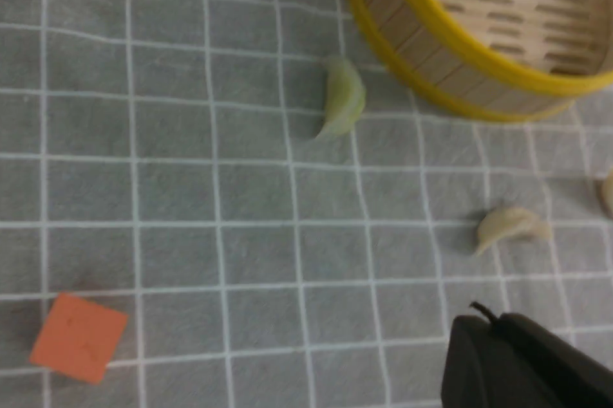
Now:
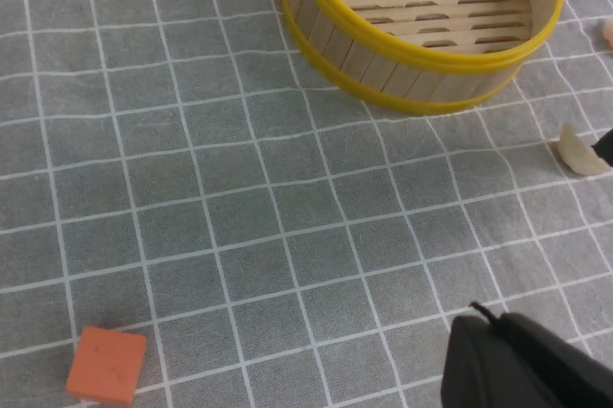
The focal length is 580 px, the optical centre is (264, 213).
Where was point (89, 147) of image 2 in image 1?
[96, 76]
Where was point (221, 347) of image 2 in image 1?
[207, 332]
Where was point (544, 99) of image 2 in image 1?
[598, 131]
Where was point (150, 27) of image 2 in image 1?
out of view
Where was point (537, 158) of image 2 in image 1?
[577, 192]
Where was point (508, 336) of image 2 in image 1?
on the gripper
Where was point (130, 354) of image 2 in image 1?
[105, 330]
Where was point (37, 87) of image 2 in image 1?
out of view
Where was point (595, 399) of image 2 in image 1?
on the gripper
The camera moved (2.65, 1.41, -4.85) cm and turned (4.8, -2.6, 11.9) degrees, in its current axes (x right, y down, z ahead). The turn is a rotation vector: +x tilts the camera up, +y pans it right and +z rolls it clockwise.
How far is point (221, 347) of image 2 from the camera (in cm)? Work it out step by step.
Same point in image 1: (207, 332)
Lens distortion: small
Corrected for the turn = (207, 332) rotated by (-4.8, 2.6, -11.9) degrees = (264, 390)
Disparity in x = 264 - 221 = 43 px
Pixels from centre = 264 - 264 = 0 px
Depth = (focal length * move right - pixels from centre * move ahead) / disparity = (580 * 2.65 - 0 * (-4.85)) / 43 = (1537 - 0) / 43 = 1537 / 43 = 35.7 cm
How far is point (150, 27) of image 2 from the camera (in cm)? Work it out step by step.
Same point in image 1: out of view, so can't triangulate
Estimated depth: about 46.3 cm
